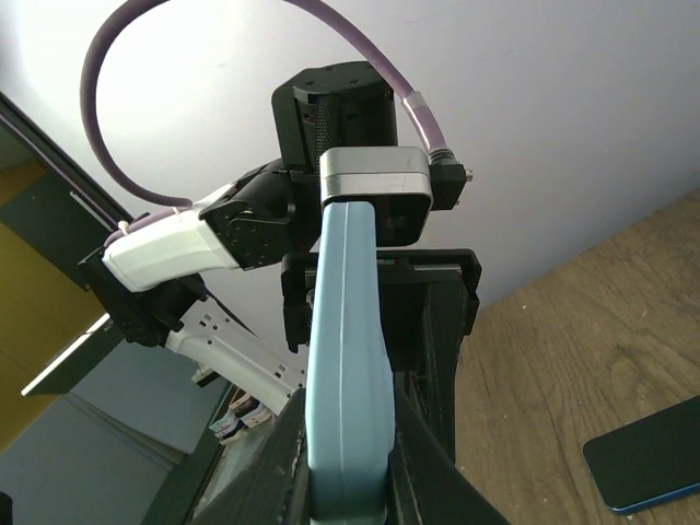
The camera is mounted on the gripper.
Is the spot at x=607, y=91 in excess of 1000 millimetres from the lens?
No.
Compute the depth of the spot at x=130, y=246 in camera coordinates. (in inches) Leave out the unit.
16
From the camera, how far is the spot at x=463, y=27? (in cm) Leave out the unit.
59
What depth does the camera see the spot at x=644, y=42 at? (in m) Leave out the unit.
0.57
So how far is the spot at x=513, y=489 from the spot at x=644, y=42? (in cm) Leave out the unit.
59
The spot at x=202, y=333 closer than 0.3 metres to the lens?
No.
